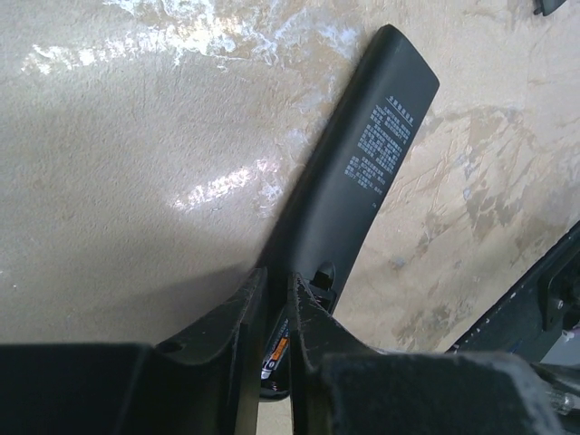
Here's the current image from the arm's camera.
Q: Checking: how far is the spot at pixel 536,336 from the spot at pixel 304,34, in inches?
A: 15.2 in
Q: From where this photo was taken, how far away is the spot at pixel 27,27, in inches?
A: 3.9 in
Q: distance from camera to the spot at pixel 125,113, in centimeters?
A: 11.8 cm
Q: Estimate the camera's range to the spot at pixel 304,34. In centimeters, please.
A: 14.9 cm
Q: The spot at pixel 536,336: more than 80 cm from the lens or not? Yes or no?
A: no
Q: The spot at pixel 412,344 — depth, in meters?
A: 0.251 m
